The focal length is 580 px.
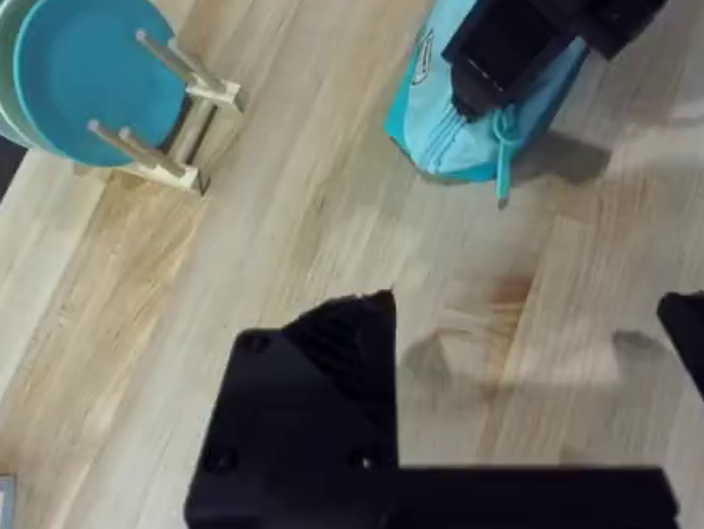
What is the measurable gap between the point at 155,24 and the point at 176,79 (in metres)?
0.039

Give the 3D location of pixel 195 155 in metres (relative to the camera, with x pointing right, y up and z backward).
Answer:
(-0.113, 0.079, -0.432)

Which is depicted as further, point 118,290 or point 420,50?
point 118,290

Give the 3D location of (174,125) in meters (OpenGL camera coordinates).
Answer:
(-0.130, 0.102, -0.440)

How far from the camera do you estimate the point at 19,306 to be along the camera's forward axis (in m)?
0.444

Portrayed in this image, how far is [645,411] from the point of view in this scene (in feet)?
0.972

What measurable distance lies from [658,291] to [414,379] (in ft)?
0.479

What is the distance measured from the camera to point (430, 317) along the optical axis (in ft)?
1.136

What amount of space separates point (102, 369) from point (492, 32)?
0.330 meters

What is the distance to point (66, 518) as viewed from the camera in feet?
1.267

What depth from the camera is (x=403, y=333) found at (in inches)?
13.74

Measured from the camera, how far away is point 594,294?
1.048 feet

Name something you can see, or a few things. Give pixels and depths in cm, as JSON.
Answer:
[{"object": "wooden stand", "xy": [189, 131], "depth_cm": 43.5}, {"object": "bag", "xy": [441, 130], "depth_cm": 31.2}]

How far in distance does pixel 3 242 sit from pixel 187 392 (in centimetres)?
20.5

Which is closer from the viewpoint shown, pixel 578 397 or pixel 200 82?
pixel 578 397

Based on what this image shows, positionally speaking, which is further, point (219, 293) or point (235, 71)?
point (235, 71)

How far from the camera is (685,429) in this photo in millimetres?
288

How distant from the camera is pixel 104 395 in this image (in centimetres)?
40.2
